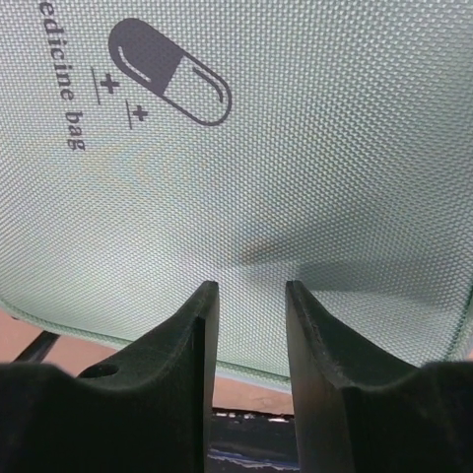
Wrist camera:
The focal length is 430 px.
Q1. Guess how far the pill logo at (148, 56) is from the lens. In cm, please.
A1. Around 12.3 cm

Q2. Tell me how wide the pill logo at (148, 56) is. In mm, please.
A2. Around 16 mm

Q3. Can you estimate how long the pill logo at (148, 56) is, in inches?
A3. Around 1.6 in

